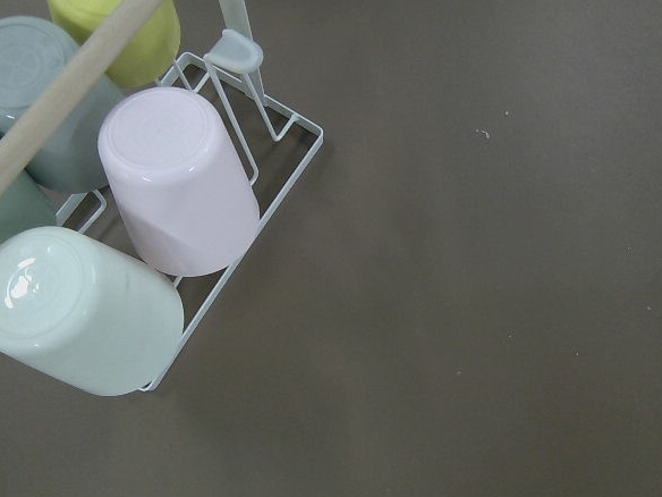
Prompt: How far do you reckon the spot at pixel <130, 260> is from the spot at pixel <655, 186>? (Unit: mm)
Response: 382mm or so.

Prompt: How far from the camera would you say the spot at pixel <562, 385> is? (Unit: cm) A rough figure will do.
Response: 37cm, roughly.

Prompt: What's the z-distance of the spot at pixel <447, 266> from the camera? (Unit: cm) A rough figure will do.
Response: I'd estimate 39cm.

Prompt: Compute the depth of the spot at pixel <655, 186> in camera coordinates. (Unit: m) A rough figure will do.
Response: Estimated at 0.41m.

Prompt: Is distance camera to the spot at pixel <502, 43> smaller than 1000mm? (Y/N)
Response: Y

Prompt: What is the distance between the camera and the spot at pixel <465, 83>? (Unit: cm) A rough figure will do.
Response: Its depth is about 42cm.

